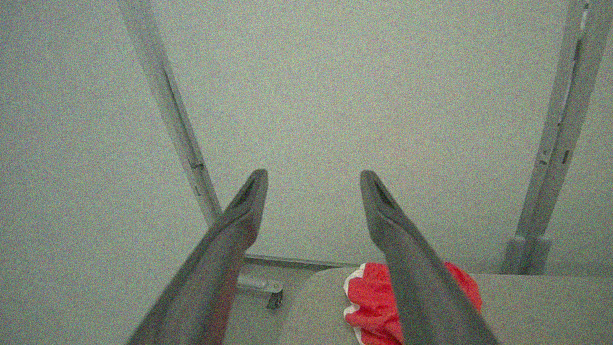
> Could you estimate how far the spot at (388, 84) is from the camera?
The spot at (388, 84) sits about 55.0 centimeters away.
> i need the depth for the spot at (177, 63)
Close to 65.9 centimeters.
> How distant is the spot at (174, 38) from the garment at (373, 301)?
I'd say 77.4 centimeters.
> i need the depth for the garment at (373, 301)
I'd estimate 35.0 centimeters.
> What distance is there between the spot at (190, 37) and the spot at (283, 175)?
Straight line: 46.2 centimeters.
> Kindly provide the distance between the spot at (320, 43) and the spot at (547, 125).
I'd say 54.8 centimeters.
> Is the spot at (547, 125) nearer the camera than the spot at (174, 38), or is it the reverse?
That would be the spot at (547, 125).
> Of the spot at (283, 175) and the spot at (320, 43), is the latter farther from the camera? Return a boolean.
false
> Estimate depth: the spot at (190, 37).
Close to 61.6 centimeters.
